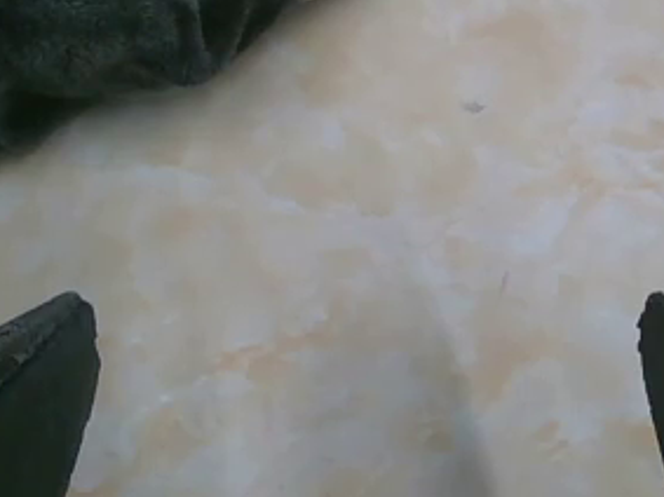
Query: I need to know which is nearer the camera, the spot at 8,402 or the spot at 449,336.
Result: The spot at 8,402
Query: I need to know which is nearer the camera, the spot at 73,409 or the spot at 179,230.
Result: The spot at 73,409
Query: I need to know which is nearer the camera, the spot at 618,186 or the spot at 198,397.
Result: The spot at 198,397
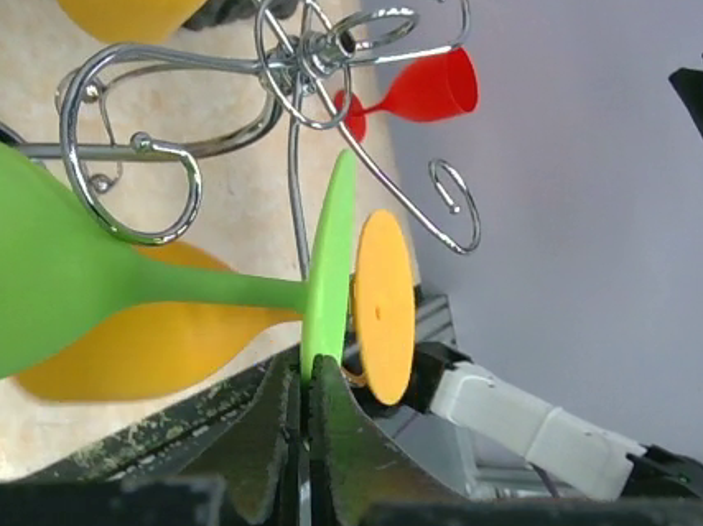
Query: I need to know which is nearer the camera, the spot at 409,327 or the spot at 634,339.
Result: The spot at 409,327
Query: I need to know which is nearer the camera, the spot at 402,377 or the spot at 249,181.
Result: The spot at 402,377
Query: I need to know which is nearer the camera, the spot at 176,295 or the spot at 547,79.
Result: The spot at 176,295
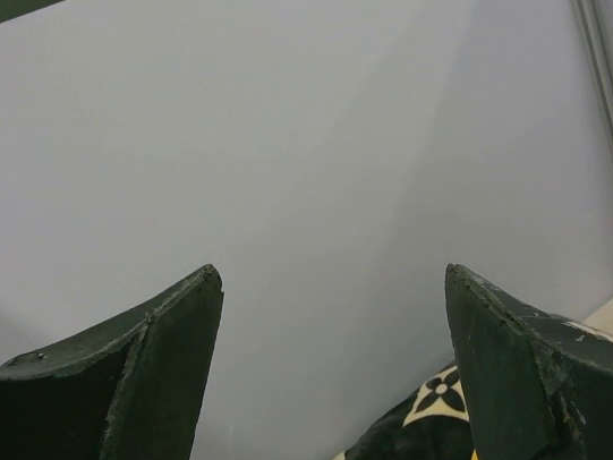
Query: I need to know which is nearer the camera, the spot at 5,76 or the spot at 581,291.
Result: The spot at 5,76
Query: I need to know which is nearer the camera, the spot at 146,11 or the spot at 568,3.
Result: The spot at 146,11
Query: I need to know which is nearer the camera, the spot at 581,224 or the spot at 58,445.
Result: The spot at 58,445
